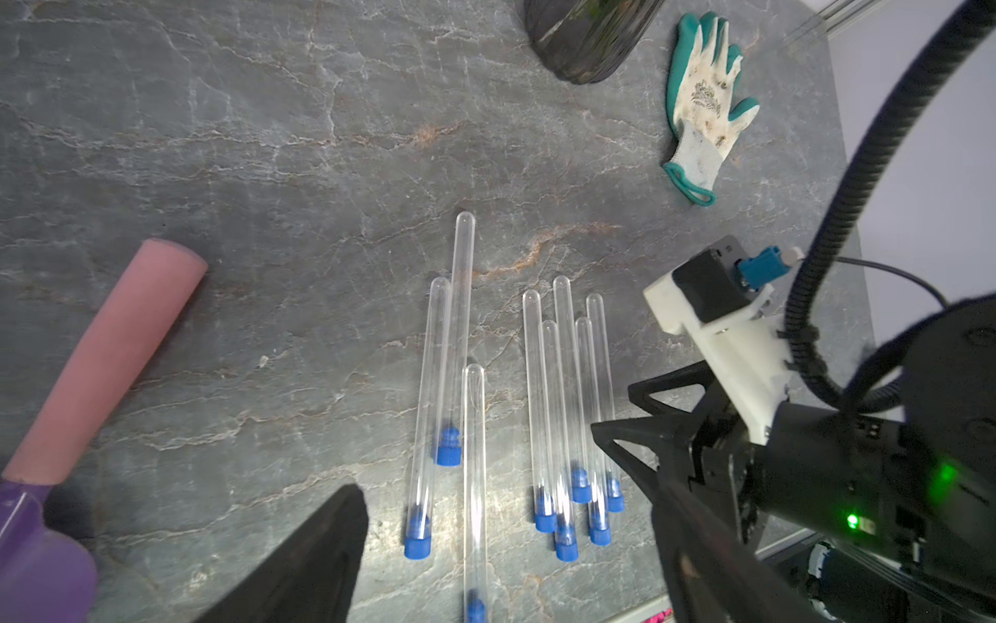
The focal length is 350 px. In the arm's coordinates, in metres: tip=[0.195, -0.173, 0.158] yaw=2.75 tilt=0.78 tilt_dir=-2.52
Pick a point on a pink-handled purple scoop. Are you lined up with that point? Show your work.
Pink-handled purple scoop: pixel (108, 356)
Going straight down, the gripper lands at: (398, 432)
Offset right in the picture ≈ -0.129 m
Offset up in the picture ≈ 0.042 m
Picture right, in the arm's axes = (cos(yaw), sin(yaw)) = (cos(2.75), sin(2.75)) = (-0.924, 0.382)
Picture up, in the arm's axes = (-sin(yaw), cos(yaw)) = (-0.382, -0.924)
Move = offset right × picture right + offset up × picture up = -0.129 × (-0.924, 0.382) + 0.042 × (-0.382, -0.924) = (0.103, -0.088) m
New position = tip + move = (0.195, -0.173) + (0.103, -0.088) = (0.298, -0.261) m
Length of the move = √(0.103² + (-0.088)²) = 0.135 m
Lined up (within 0.02 m)? 0.135 ≥ 0.02, so no
